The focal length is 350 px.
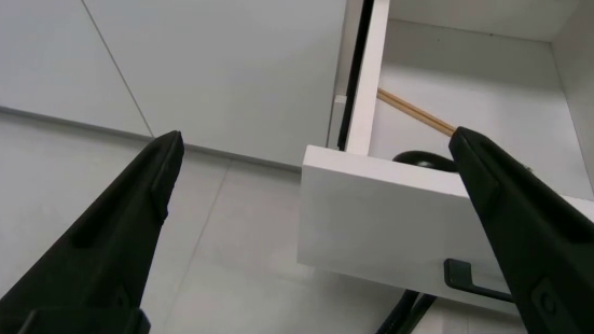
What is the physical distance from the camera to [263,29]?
19.36 inches

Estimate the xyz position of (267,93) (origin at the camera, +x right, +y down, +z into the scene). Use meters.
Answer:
(-0.048, -0.125, 0.588)

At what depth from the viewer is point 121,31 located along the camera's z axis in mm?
563

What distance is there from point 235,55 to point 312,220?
34.4 centimetres

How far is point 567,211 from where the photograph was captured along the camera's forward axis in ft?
0.28

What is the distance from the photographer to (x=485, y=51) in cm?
57.3

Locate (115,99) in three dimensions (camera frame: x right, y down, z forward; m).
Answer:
(-0.371, -0.139, 0.712)

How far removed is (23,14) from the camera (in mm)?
590

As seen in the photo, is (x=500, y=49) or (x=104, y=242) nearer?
(x=104, y=242)

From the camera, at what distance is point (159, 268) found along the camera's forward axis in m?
0.75

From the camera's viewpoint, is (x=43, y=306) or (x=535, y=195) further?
(x=535, y=195)

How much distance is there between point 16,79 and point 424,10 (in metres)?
0.84

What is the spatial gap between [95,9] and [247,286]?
0.57 m

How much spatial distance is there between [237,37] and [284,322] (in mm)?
534

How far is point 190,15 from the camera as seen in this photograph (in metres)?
0.51

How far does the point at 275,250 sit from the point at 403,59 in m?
0.47

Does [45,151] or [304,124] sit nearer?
[304,124]

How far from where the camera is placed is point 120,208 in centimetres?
9.0

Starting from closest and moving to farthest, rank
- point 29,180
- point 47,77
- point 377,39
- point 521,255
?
point 521,255, point 377,39, point 47,77, point 29,180

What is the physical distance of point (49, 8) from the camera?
56.4 cm

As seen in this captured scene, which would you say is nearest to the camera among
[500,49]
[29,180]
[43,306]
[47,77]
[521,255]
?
[43,306]

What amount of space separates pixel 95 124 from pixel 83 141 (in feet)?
0.61

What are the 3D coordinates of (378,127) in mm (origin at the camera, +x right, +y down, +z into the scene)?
(113, -55, 483)
